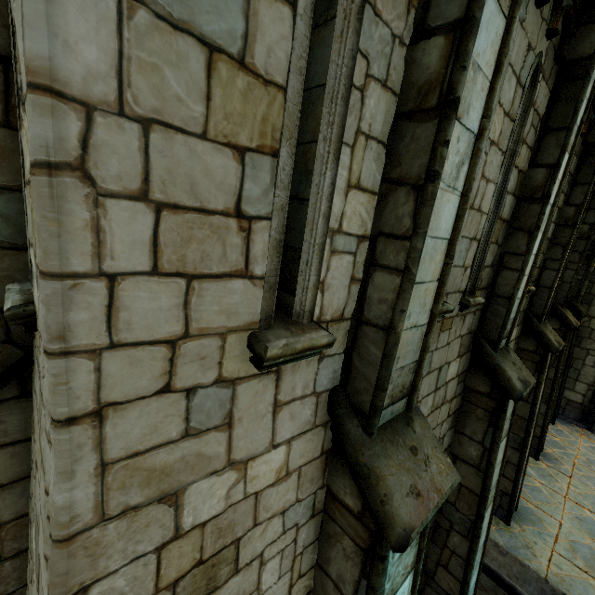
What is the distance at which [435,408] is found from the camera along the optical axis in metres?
3.69

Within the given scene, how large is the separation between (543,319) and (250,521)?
7.40 meters

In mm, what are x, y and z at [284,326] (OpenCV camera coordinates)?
(-68, 159, 1614)

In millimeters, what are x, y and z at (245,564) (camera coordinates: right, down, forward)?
(-325, 1684, 1874)

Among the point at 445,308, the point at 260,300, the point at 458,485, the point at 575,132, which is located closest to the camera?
the point at 260,300

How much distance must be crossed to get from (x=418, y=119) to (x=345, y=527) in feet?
9.02

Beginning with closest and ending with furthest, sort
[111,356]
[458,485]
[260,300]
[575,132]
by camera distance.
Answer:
1. [111,356]
2. [260,300]
3. [575,132]
4. [458,485]

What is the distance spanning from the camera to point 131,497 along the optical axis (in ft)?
4.17

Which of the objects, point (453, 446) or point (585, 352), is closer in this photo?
point (453, 446)

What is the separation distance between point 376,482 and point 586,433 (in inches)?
558

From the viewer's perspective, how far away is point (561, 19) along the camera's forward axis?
3.06m

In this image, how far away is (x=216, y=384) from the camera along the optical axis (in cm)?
144

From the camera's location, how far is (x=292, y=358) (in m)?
1.52

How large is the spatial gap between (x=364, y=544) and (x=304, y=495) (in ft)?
1.68

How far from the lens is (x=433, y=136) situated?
5.19 feet

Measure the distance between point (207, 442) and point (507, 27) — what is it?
9.31 feet

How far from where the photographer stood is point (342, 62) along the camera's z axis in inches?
55.0

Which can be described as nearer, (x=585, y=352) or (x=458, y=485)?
(x=458, y=485)

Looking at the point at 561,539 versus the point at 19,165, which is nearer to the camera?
the point at 19,165

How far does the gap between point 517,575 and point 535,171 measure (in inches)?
286

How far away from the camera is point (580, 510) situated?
7.54m

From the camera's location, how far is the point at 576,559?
20.6ft

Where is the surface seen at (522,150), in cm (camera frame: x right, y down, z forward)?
(254, -167, 336)
